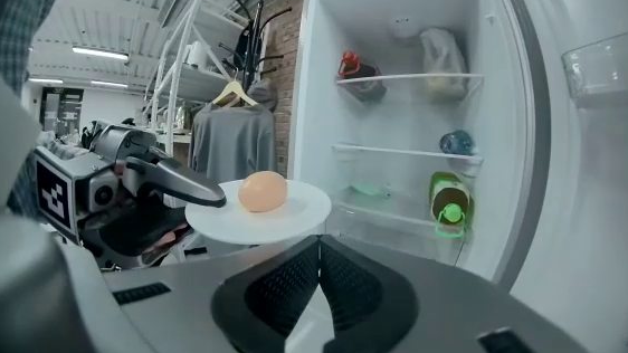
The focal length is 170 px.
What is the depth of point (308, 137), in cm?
42.2
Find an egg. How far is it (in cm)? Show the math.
Location: (264, 191)
Edges: (239, 191), (286, 191)
Size in pixels = 286 - 239 = 47 px
Real size ≈ 4.9 cm
Distance from the camera = focal length · real size / size in pixels = 170 · 4.9 / 47 = 17.7 cm
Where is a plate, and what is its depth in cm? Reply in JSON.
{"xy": [305, 209], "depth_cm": 18.0}
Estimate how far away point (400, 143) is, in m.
0.673
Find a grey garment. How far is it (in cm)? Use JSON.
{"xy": [234, 140], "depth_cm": 64.8}
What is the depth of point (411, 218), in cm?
40.0
